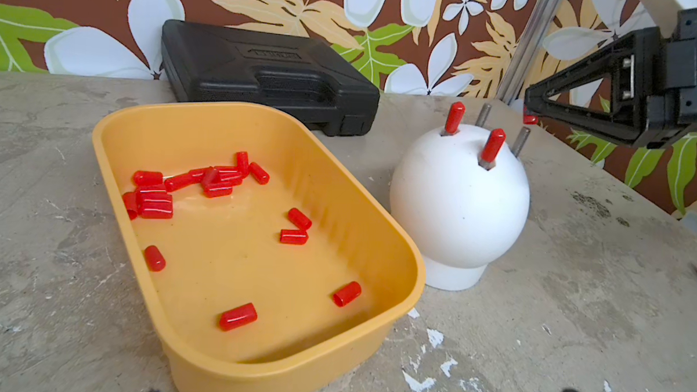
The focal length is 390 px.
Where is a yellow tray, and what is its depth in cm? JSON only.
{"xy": [243, 371], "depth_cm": 16.8}
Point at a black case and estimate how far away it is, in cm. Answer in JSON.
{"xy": [285, 72], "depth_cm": 46.5}
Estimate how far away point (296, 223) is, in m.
0.344
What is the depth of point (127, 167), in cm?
31.3
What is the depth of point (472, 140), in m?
0.305
